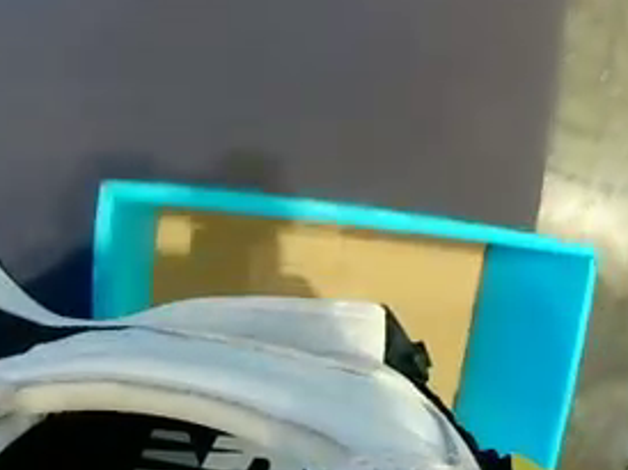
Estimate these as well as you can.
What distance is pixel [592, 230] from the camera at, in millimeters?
Around 1317 mm

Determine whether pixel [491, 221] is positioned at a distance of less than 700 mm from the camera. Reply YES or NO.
YES

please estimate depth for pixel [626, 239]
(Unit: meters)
Around 1.341 m

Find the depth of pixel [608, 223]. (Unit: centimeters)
Around 132.2 cm

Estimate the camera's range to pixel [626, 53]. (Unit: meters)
Around 1.279 m

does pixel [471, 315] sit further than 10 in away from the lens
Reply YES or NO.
YES

